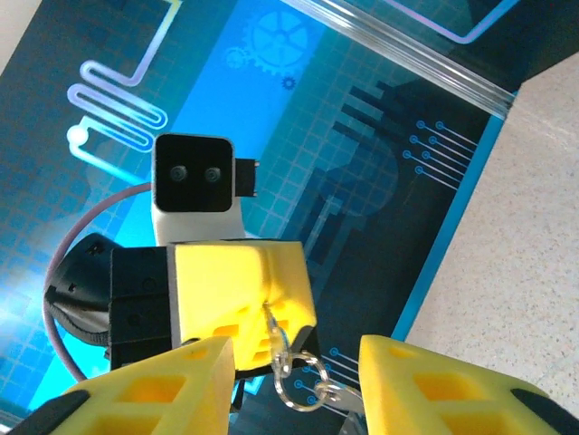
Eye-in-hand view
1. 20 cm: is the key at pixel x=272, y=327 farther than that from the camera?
No
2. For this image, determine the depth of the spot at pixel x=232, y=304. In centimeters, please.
I'd say 11.1 cm.
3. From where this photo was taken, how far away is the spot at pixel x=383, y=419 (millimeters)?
Approximately 73 mm.
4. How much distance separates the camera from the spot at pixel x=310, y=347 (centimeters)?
About 18.2 cm.
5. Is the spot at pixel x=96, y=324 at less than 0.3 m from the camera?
Yes
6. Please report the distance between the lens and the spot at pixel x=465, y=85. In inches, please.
It's roughly 29.9 in from the lens.
